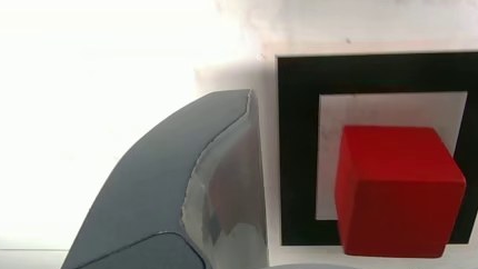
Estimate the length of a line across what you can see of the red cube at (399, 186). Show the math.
Actual span ≈ 5.4 cm
Opposite edges: (398, 257), (401, 127)
Span in pixels = √((401 − 398)² + (257 − 127)²) = 130 px
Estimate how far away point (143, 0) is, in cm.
16.6
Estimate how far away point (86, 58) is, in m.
0.180
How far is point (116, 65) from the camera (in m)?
0.181
